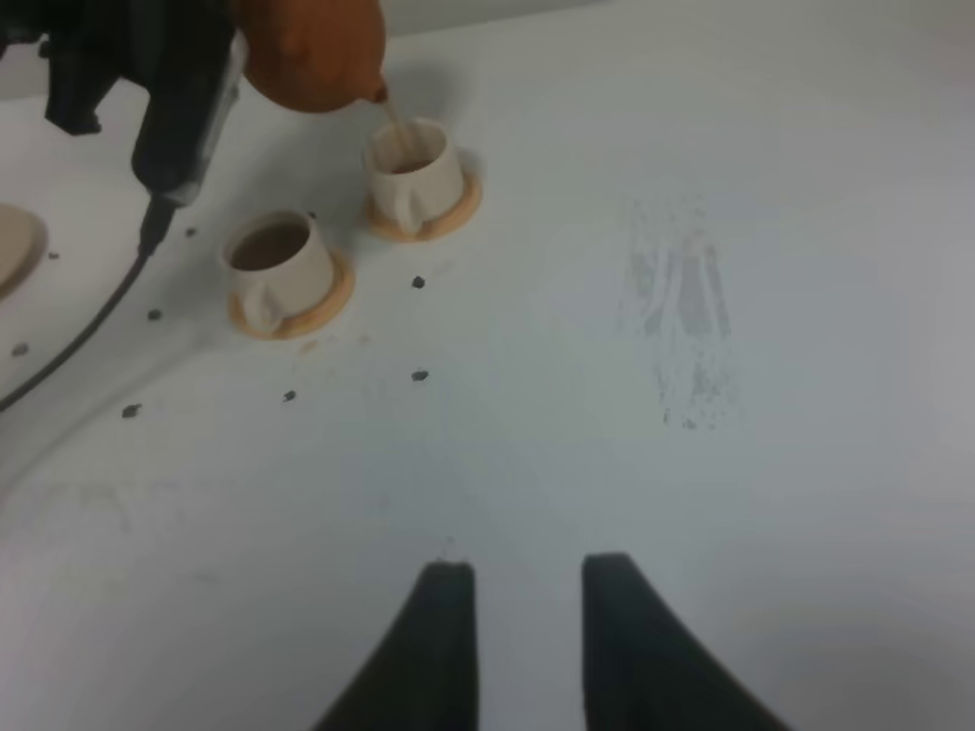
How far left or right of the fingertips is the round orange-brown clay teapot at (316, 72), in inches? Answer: Left 3.0 in
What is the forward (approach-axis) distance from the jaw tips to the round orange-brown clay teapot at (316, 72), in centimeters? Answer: 32.1 cm
